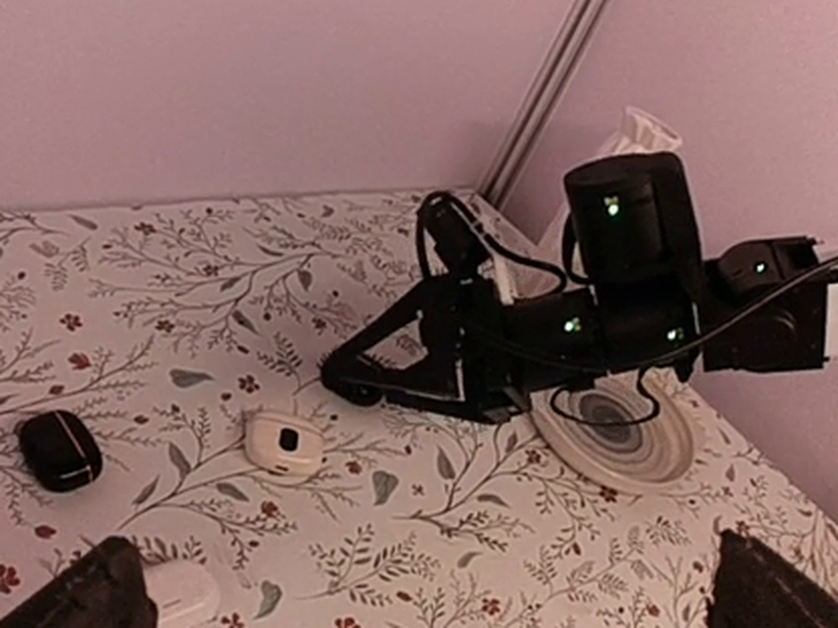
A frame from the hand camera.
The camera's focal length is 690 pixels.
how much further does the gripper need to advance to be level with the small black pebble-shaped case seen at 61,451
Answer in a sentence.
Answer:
Looking down the gripper's axis, the fingertips are behind the small black pebble-shaped case seen at 61,451 by 0.197 m.
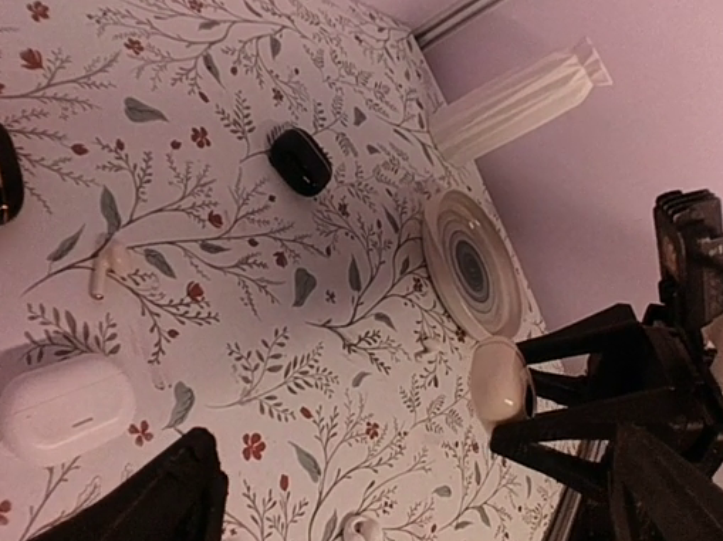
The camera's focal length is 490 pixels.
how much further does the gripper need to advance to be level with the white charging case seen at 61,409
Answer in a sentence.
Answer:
Looking down the gripper's axis, the fingertips are behind the white charging case seen at 61,409 by 0.036 m.
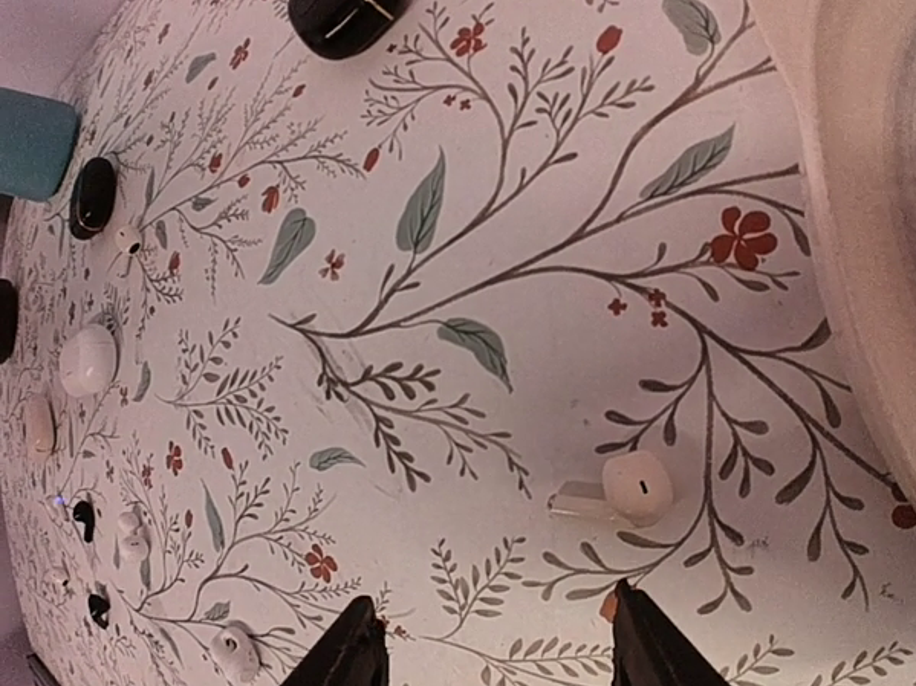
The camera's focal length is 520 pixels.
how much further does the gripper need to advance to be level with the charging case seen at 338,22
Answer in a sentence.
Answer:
Looking down the gripper's axis, the fingertips are behind the charging case seen at 338,22 by 0.124 m.
